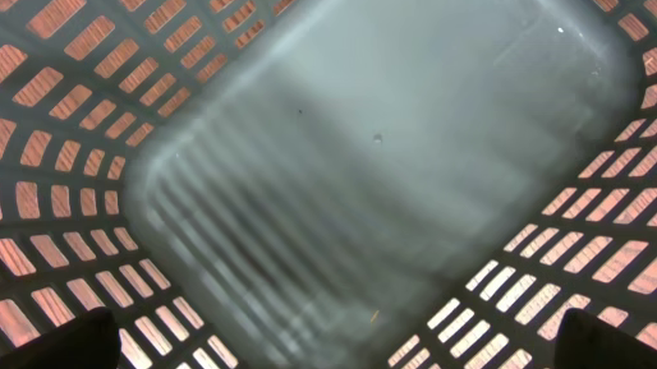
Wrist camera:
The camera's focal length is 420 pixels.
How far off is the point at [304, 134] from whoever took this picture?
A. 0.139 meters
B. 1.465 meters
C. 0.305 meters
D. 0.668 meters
C. 0.305 meters
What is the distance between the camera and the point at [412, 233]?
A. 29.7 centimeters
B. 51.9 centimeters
A. 29.7 centimeters
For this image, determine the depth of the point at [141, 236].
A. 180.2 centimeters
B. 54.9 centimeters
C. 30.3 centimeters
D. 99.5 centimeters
C. 30.3 centimeters
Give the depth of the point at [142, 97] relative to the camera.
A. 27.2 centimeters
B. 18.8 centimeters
A. 27.2 centimeters
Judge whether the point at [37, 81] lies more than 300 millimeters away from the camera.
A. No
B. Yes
A. No
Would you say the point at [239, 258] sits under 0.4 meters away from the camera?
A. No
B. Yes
B. Yes
